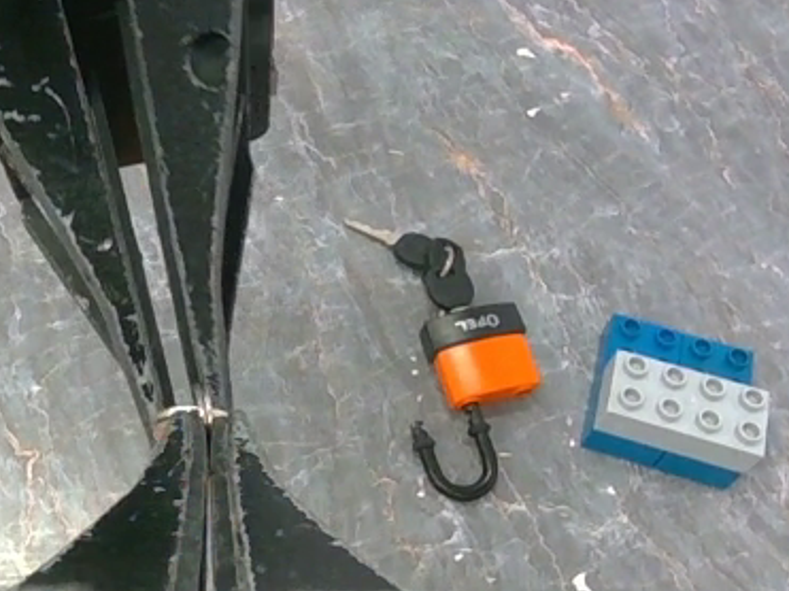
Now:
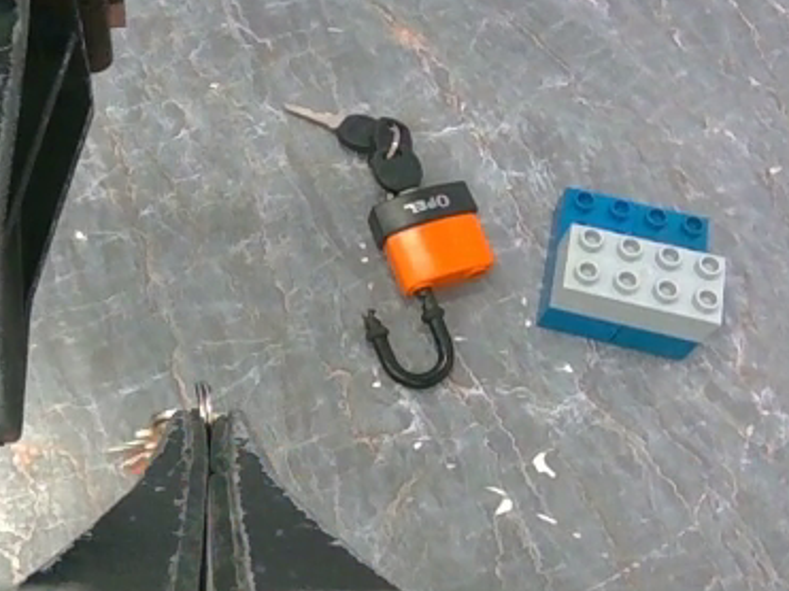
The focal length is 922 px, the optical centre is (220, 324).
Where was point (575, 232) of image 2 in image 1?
[620, 358]
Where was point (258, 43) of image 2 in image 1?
[322, 161]
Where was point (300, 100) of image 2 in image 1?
[360, 217]
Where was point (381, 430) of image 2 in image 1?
[424, 539]
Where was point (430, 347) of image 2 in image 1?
[475, 460]
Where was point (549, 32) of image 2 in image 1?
[602, 164]
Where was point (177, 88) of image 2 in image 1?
hidden
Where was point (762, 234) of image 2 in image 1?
out of view
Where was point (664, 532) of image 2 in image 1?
out of view
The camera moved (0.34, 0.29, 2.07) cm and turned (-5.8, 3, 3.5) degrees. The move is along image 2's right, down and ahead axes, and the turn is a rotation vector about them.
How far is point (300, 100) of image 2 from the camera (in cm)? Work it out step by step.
Same point in image 1: (360, 217)
Lens distortion: small
Corrected for the turn = (360, 217) rotated by (5.8, -3, -3.5) degrees = (303, 115)
Shift in y = 115 - 100 = 15 px
Pixels from centre = 115 - 324 = -209 px
Depth = (focal length * move down - pixels from centre * move ahead) / shift = (922 * 0.29 - (-209) * 2.07) / 15 = (267.38 - (-432.63)) / 15 = 700.01 / 15 = 46.7 cm
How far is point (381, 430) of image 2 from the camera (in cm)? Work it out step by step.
Same point in image 1: (424, 539)
Lens distortion: small
Corrected for the turn = (424, 539) rotated by (5.8, -3, -3.5) degrees = (380, 430)
Shift in x = 380 - 381 = -1 px, too small to triangulate
Estimated depth: about 38.8 cm
